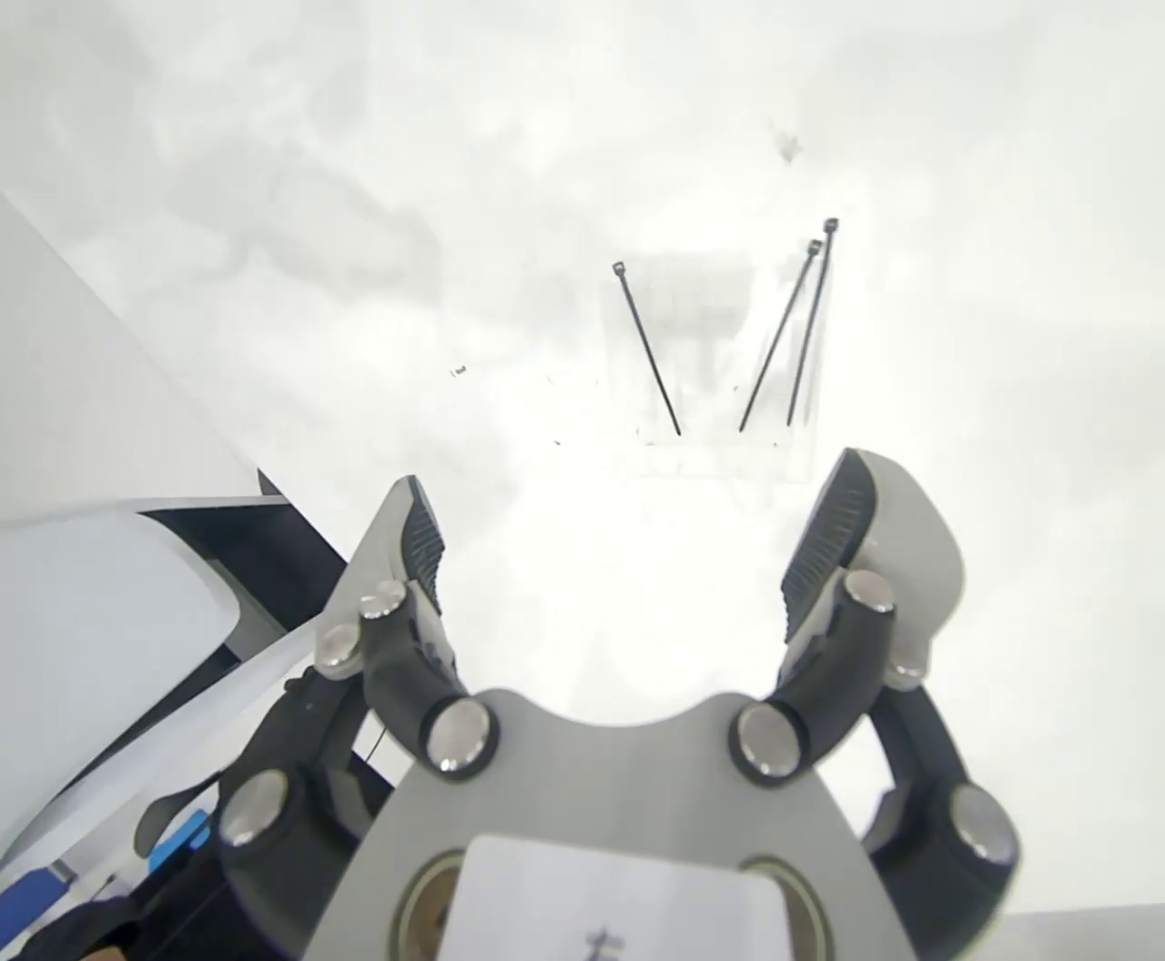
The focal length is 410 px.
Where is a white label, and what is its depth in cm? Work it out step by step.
Position in the image: (528, 899)
Endpoints: (454, 898), (782, 898)
Size in pixels = 782 − 454 = 328 px
Real size ≈ 3.8 cm
Depth = focal length × real size ÷ size in pixels = 410 × 3.8 ÷ 328 = 4.8 cm
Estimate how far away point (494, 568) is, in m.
0.29
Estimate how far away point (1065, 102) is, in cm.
15.1
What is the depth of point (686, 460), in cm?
23.3
